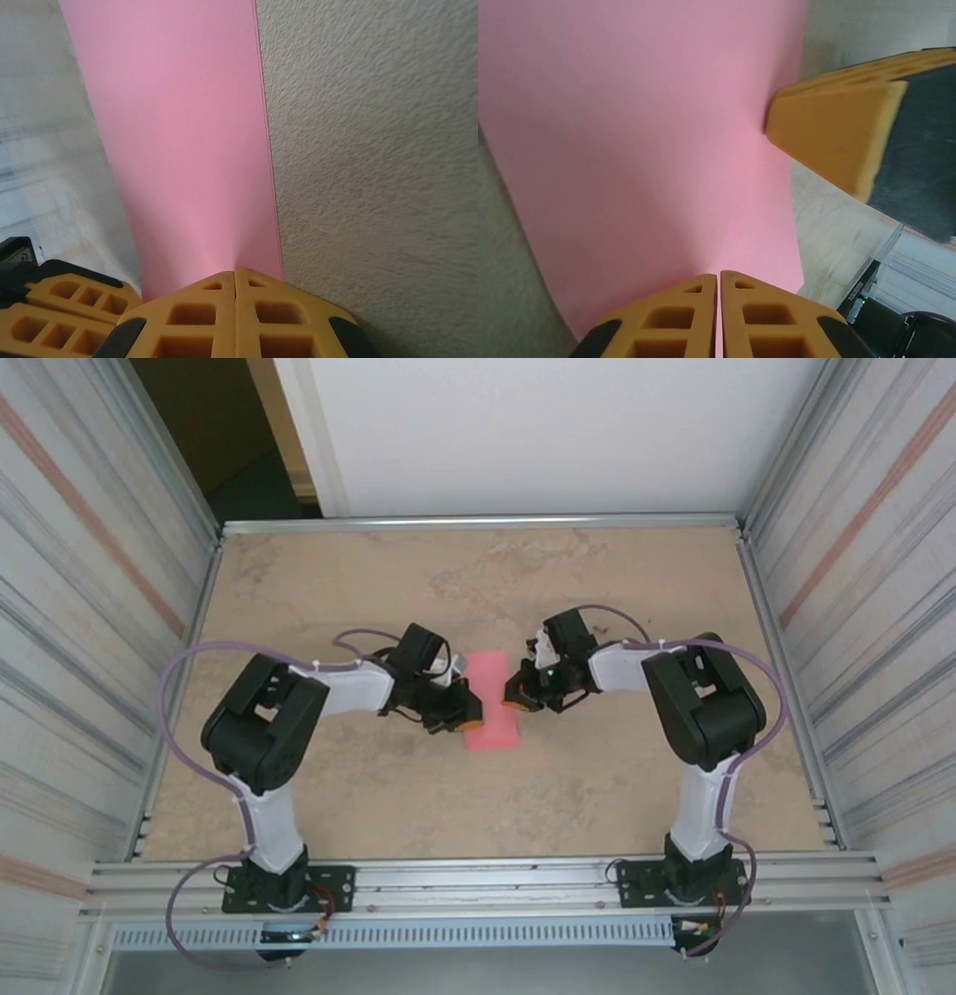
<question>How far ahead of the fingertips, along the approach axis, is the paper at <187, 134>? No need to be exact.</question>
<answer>13 millimetres</answer>
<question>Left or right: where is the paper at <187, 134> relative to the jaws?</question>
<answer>left</answer>
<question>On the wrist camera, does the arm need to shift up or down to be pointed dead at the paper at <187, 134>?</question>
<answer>up</answer>
